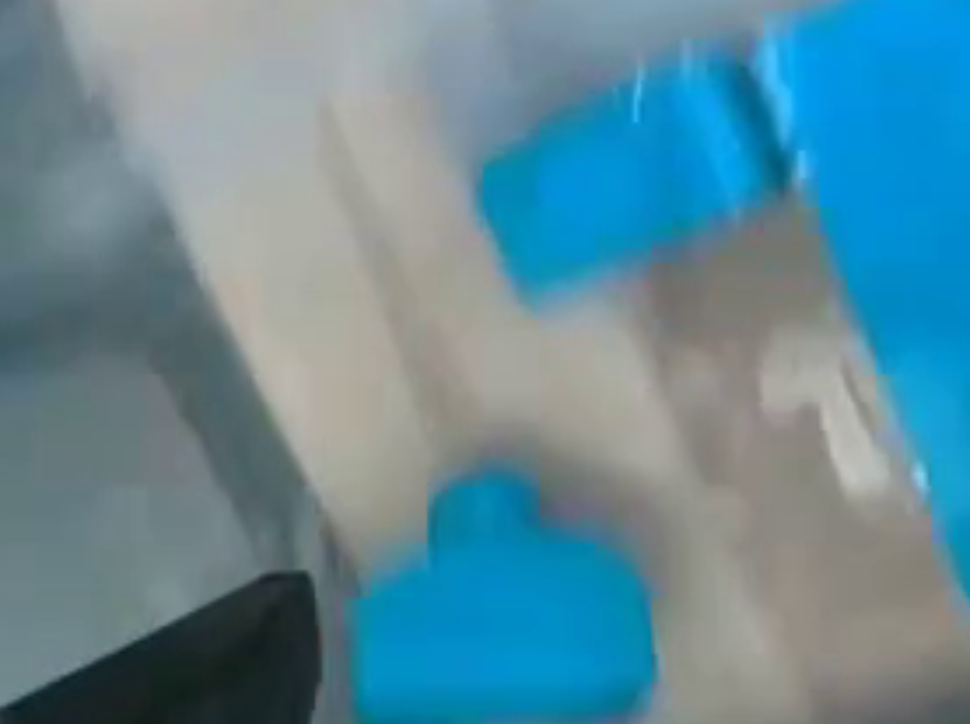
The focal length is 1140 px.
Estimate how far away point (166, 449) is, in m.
0.299
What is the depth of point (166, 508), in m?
0.303
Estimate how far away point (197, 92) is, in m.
0.268
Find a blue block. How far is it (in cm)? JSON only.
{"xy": [639, 169], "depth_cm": 21.6}
